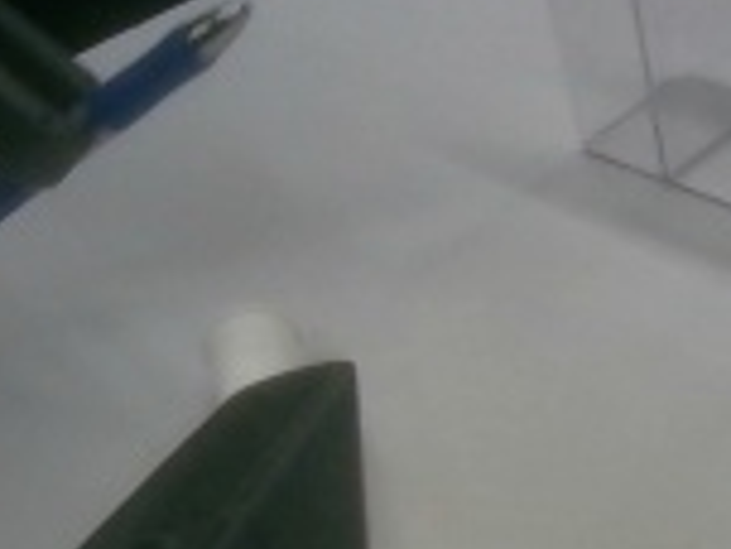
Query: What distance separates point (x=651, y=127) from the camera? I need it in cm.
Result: 31.8
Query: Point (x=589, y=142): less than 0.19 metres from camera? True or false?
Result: false
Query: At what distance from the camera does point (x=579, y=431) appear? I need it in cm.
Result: 25.8
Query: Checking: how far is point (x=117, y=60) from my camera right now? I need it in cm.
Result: 54.3
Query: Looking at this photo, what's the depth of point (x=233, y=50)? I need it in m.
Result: 0.511
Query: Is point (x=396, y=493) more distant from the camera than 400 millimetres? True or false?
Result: false
